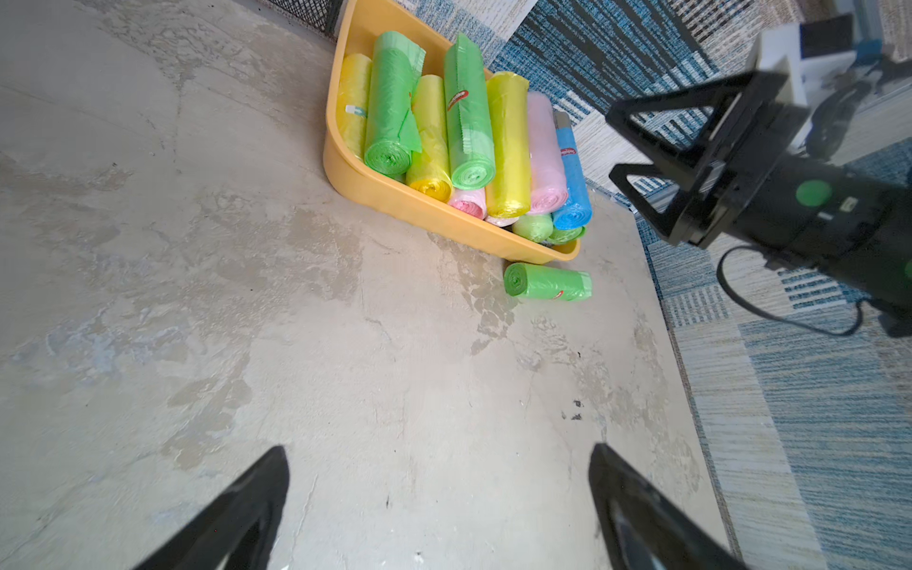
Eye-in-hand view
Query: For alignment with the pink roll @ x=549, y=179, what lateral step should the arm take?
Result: Right 11.5 centimeters.
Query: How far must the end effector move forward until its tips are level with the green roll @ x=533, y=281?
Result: 29.1 centimeters.
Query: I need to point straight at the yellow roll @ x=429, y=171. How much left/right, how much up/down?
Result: Left 1.1 centimeters / up 3.6 centimeters.
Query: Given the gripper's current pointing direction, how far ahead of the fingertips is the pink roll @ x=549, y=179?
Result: 28.1 centimeters.
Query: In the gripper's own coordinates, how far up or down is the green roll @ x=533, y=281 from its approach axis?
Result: Down 9.8 centimeters.
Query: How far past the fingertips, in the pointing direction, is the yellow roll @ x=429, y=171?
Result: 24.2 centimeters.
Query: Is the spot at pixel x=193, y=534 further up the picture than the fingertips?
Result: No.
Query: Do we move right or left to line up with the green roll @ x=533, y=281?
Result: Right.
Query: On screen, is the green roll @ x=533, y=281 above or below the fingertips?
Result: Above.
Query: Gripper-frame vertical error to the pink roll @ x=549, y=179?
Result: Up 2.2 centimeters.
